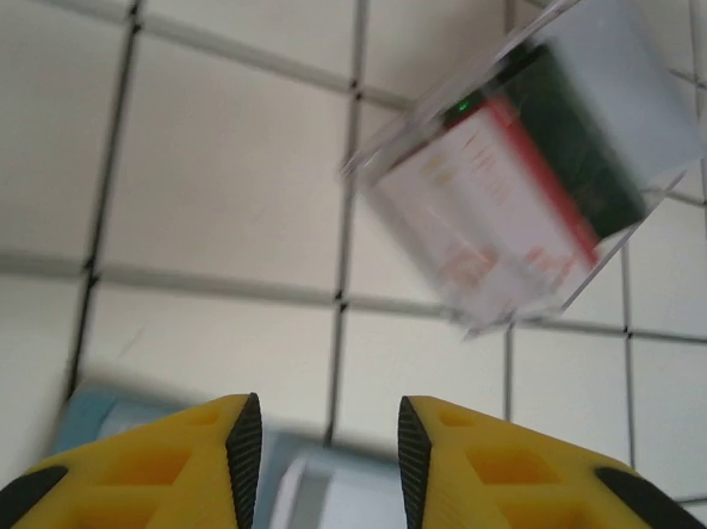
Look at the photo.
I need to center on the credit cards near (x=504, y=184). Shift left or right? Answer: Right
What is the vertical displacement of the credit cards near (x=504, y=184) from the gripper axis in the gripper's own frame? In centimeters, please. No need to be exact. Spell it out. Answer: Up: one centimetre
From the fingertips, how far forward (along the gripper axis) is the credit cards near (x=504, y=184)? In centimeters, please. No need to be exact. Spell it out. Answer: Twelve centimetres
